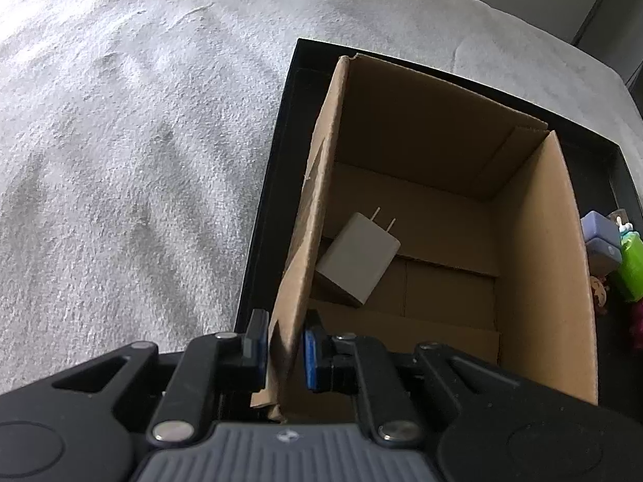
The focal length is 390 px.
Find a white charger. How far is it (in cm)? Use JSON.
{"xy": [356, 260], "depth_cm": 23.1}
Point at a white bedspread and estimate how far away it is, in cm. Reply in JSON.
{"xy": [77, 110], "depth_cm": 31.6}
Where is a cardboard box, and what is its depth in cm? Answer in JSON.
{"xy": [488, 272], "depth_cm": 25.8}
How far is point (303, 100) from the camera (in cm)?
33.9
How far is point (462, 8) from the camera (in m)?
0.530
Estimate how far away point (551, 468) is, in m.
0.041
